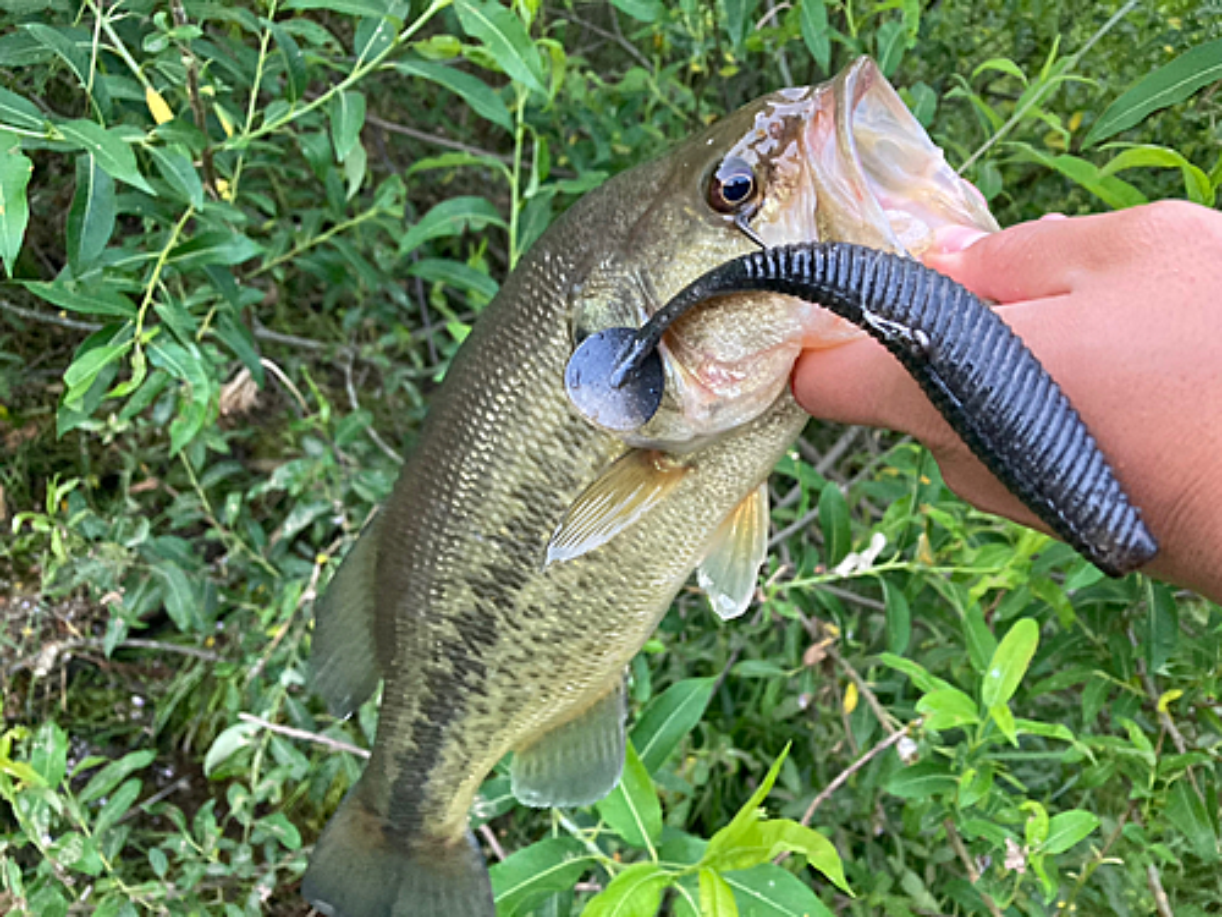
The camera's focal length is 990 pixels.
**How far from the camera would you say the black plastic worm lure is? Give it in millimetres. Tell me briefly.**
Close to 192 millimetres.

